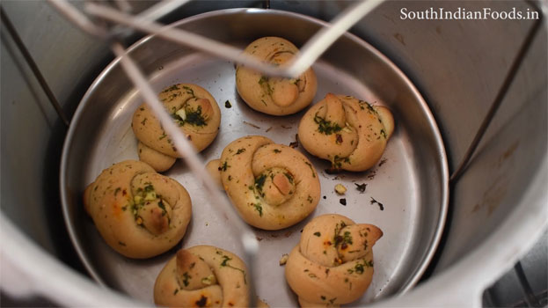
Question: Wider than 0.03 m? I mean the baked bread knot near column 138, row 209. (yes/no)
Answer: Yes

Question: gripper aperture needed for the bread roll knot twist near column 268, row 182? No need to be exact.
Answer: 0.06 m

